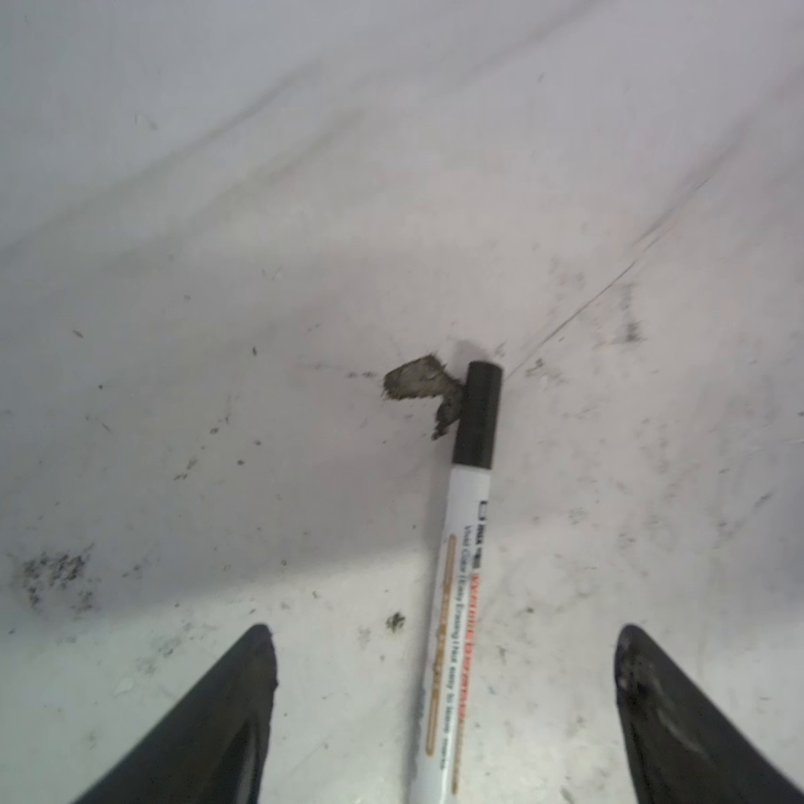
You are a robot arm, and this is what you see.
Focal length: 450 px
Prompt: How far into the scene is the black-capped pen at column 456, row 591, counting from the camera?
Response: Around 15.3 centimetres.

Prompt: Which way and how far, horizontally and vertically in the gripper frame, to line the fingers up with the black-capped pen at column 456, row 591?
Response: Right 0.4 centimetres; down 3.6 centimetres.

